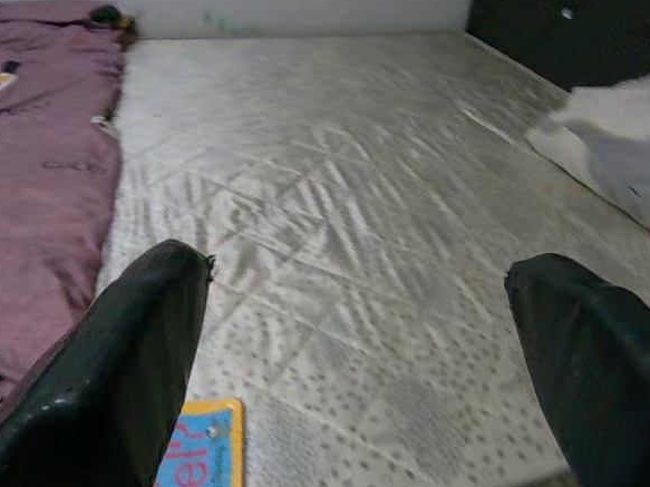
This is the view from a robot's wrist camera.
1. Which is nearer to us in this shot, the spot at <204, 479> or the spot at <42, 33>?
the spot at <204, 479>
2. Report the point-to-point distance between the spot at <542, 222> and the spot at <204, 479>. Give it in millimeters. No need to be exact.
631 millimetres
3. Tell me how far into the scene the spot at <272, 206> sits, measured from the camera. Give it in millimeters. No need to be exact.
724 millimetres
